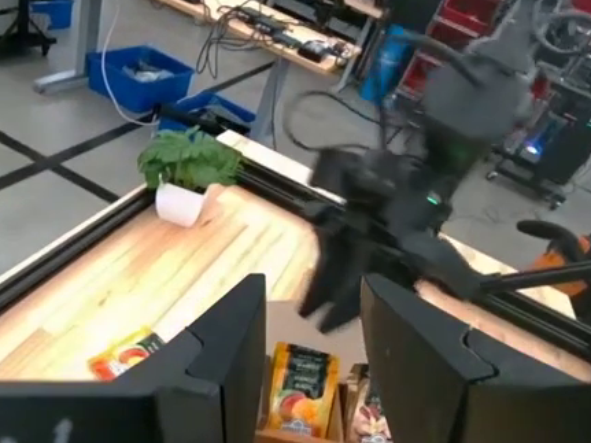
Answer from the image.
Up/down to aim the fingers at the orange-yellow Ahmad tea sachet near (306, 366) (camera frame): Down
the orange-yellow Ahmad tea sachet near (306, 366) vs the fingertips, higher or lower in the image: Lower
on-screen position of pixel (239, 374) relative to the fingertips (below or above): Below
